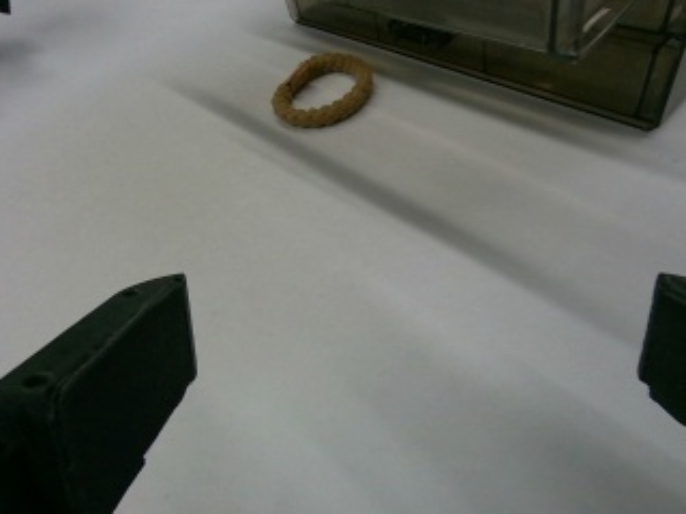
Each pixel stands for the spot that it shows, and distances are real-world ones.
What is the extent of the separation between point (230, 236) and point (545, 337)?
128mm

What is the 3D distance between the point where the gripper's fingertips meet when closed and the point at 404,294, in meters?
0.047

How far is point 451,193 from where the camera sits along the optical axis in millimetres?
182

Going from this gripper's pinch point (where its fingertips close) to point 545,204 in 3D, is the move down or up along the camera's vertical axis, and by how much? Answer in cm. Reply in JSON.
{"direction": "up", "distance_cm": 2.6}

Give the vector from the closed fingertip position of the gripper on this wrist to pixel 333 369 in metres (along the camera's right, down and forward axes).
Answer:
(-0.019, 0.029, 0.035)

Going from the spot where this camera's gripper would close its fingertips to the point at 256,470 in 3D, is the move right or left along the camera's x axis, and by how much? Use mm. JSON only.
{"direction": "left", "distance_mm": 40}

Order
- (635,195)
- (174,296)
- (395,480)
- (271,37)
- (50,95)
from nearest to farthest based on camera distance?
(174,296) → (395,480) → (635,195) → (271,37) → (50,95)

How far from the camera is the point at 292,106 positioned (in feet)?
0.816

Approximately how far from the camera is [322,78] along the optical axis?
26.0 cm

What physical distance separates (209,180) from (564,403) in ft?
0.585

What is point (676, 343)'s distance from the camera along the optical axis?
0.075m

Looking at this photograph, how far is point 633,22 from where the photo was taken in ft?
0.501

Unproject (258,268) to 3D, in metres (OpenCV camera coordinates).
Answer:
(-0.032, 0.005, 0.182)

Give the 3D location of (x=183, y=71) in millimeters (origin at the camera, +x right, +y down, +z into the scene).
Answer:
(-103, -120, 308)

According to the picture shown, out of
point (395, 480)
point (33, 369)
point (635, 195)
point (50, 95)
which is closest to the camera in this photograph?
point (33, 369)

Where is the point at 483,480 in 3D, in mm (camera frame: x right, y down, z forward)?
(36, 57, 116)

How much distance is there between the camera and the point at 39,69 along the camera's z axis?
14.60 inches

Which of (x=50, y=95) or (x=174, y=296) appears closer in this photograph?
(x=174, y=296)

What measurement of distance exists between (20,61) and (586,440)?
1.562ft

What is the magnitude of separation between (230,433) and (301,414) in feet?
0.073

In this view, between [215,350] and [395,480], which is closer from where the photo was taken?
[395,480]

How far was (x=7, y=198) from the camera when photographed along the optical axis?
262 mm

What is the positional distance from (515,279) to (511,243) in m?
0.016

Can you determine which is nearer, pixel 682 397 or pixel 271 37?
pixel 682 397

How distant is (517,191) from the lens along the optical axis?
0.569 feet

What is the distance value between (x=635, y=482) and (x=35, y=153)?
33.1cm

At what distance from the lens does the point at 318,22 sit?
297 mm
